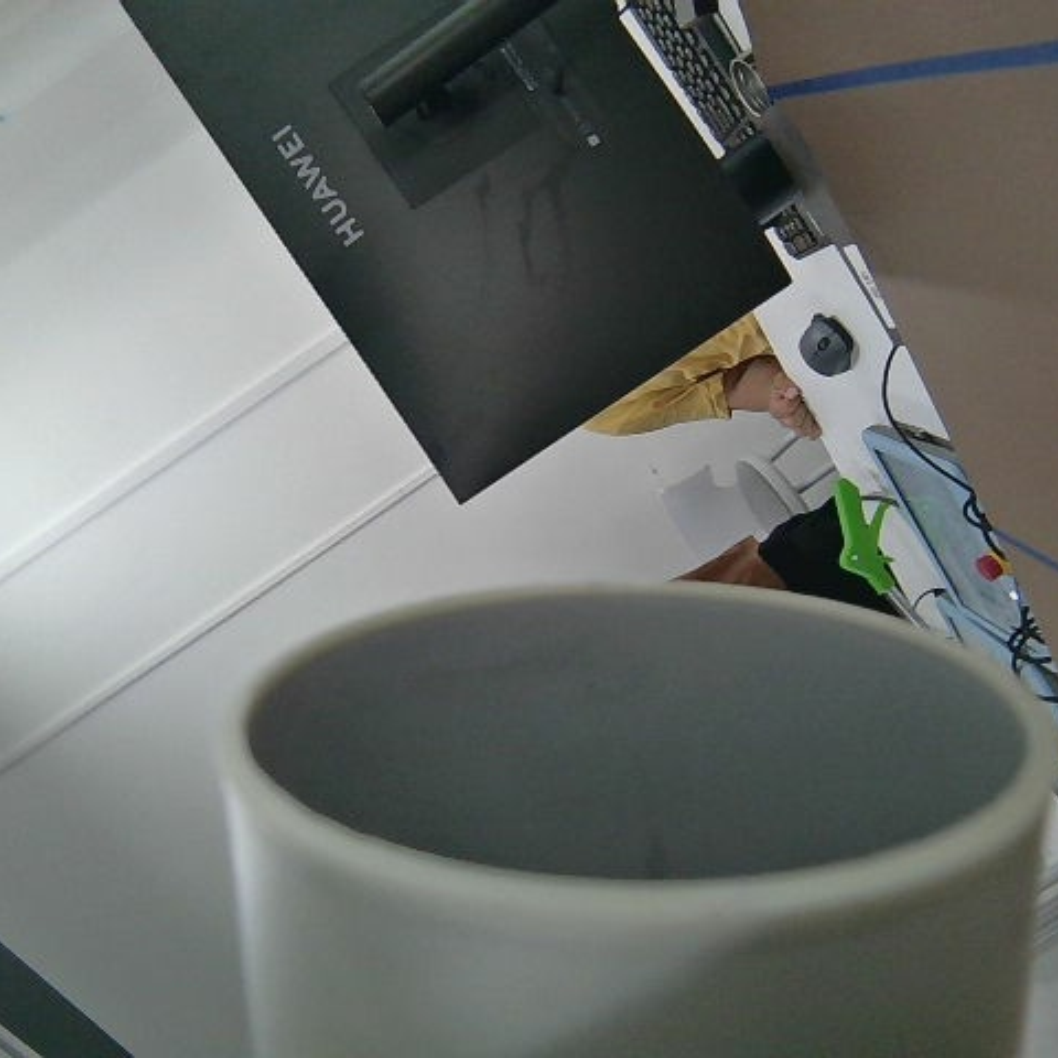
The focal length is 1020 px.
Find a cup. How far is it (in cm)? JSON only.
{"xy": [677, 821], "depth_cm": 12.8}
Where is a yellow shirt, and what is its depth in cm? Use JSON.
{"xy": [686, 391], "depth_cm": 181.3}
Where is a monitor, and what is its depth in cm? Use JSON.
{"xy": [514, 225], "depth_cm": 78.9}
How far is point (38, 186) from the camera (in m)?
2.372
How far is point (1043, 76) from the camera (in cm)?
44.5
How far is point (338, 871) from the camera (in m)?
0.072
